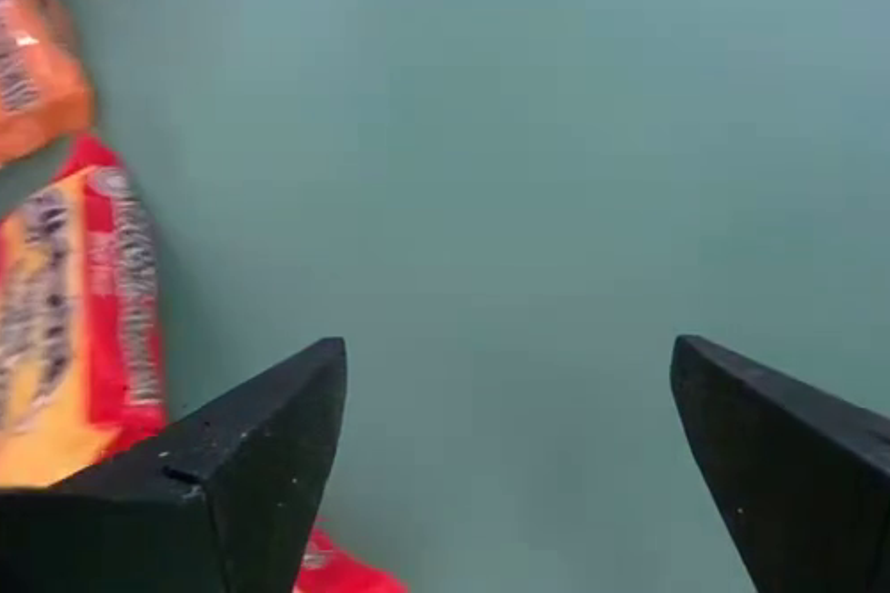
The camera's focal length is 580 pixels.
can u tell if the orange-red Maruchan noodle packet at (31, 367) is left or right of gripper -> left
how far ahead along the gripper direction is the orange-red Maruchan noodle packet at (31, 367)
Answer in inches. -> approximately 1.4 in
